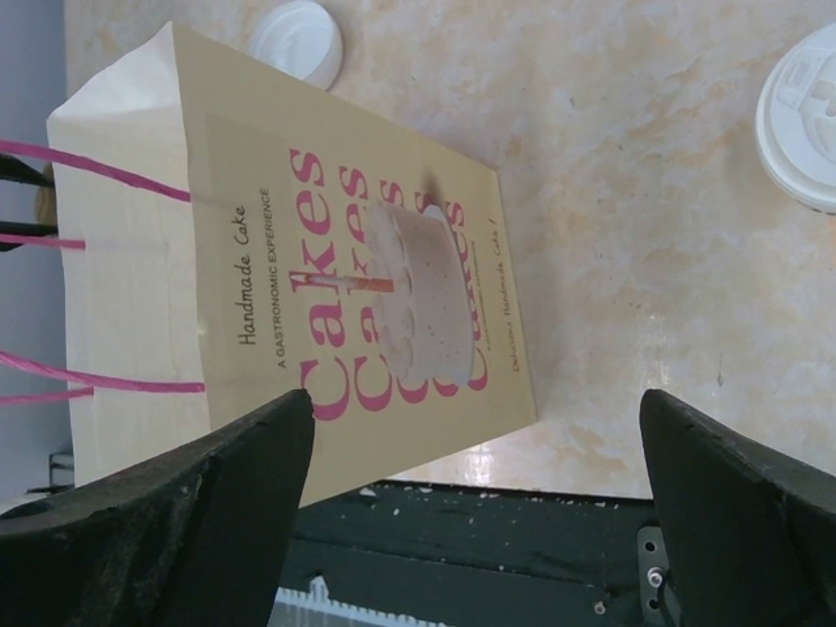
What is the lateral distance, with direction, from the gripper tips to the pink handle at 158,385? Use centimetres. Write numbers in words.
left twelve centimetres
how far ahead of the gripper tips is the pink handle at 158,385 along its axis
Use centimetres. Write numbers in words.
three centimetres
Should the end effector go left or right so it's aligned with the bag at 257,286?
left
Is the bag still farther away than 4 centimetres along the line the tool tip is pointing? (Y/N)
Y
